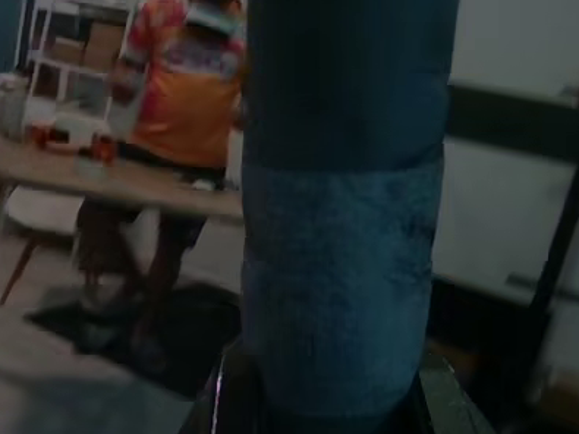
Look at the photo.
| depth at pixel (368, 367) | 76 mm |
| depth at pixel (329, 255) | 80 mm |
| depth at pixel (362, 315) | 83 mm |
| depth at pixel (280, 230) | 86 mm |
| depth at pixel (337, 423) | 76 mm |
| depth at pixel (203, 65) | 1506 mm |
